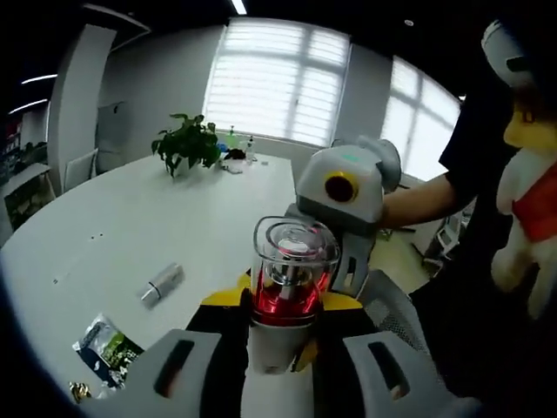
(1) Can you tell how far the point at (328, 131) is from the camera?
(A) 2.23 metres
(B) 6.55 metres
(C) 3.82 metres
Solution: A
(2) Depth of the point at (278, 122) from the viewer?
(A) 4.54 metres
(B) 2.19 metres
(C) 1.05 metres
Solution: B
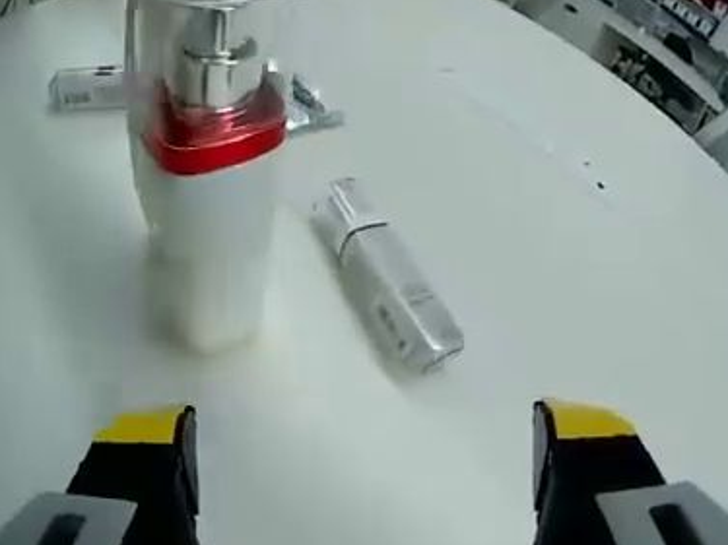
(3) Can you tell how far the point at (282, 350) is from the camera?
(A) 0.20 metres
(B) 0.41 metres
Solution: A
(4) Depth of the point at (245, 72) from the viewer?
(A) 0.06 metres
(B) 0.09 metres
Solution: B
